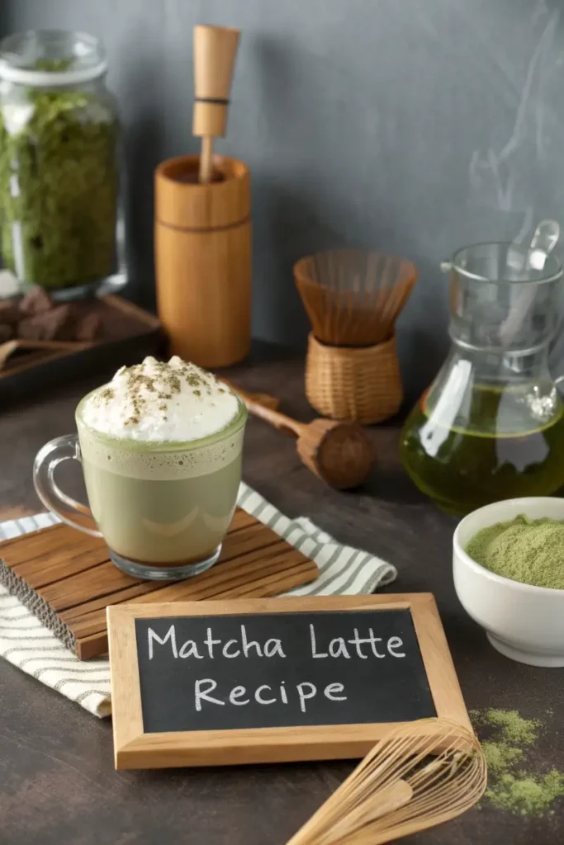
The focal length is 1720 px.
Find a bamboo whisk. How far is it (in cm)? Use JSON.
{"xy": [353, 295], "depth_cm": 116.0}
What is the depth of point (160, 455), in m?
0.94
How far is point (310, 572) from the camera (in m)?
0.99
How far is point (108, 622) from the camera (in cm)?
92.8
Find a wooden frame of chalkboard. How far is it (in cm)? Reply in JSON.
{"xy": [262, 738], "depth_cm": 87.0}
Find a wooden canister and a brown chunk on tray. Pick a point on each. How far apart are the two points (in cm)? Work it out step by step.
Wooden canister: at (204, 258), depth ~ 121.7 cm
Brown chunk on tray: at (49, 325), depth ~ 122.6 cm
Difference across the image ~ 12.0 cm
Depth difference = 122.6 - 121.7 = 0.9 cm
Distance = sqrt(difference across the image**2 + depth difference**2) = sqrt(12.0**2 + 0.9**2) = 12.0 cm
